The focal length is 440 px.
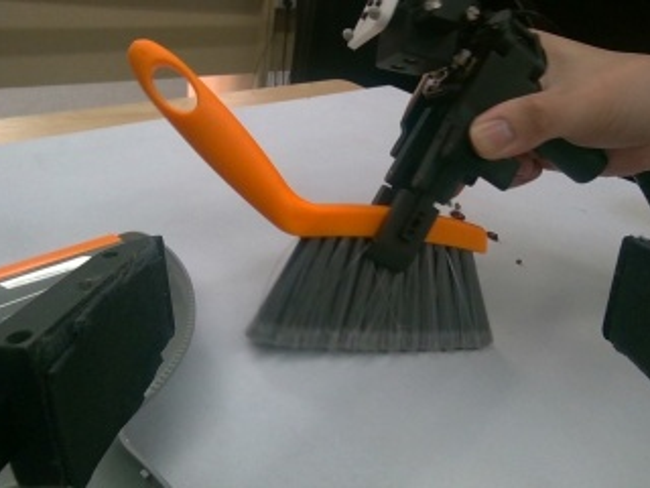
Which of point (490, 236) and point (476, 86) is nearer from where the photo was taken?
point (476, 86)

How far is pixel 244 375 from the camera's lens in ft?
0.716

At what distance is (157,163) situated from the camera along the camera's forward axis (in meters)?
0.380

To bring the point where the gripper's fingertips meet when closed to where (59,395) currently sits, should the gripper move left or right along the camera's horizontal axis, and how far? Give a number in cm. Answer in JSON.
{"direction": "left", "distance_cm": 5.0}

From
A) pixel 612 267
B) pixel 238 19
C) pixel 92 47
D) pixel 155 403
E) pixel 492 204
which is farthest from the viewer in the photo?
pixel 238 19

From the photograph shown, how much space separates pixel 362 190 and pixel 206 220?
5.81 inches

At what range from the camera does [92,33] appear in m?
1.378

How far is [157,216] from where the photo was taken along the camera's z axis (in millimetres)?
315

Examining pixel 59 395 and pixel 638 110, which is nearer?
pixel 59 395

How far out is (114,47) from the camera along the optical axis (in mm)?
1444

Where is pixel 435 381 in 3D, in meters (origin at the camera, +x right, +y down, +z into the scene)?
(0.060, 0.073, 0.233)

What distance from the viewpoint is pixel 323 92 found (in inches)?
27.35

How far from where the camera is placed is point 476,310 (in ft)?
0.810

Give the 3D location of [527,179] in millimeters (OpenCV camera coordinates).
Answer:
(121, -38, 258)

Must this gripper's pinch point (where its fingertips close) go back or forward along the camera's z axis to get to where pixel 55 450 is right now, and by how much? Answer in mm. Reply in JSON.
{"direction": "back", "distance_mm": 52}

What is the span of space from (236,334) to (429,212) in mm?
120

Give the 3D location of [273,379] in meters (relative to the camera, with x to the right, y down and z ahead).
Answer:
(-0.025, 0.067, 0.219)

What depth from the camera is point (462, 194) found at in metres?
0.435

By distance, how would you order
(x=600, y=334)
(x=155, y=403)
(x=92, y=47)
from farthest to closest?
(x=92, y=47)
(x=600, y=334)
(x=155, y=403)

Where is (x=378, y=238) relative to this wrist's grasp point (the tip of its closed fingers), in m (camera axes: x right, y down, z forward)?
(0.013, -0.009, 0.108)

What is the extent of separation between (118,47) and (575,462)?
5.439 feet

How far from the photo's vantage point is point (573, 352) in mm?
268

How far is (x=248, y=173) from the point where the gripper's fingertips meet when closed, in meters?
0.115

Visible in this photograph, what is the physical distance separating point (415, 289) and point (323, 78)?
4.753 ft

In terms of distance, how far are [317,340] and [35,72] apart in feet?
4.938

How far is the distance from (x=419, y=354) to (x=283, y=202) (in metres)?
0.115

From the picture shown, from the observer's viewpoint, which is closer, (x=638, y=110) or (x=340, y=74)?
(x=638, y=110)
